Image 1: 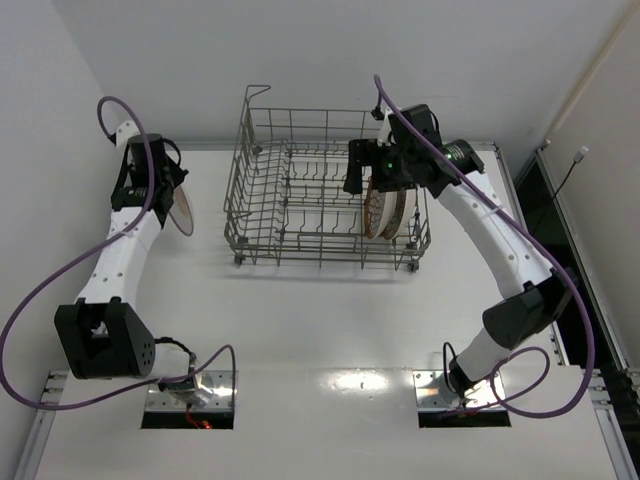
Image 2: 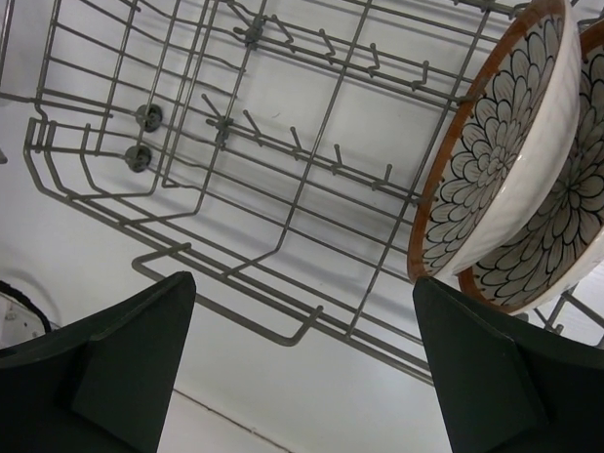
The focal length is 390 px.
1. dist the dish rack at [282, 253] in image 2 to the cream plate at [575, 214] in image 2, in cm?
29.3 centimeters
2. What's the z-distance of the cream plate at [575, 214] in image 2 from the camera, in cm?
24.7 centimeters
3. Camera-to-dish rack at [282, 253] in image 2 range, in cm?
45.5 centimeters
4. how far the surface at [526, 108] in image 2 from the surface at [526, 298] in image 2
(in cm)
12.9 centimeters
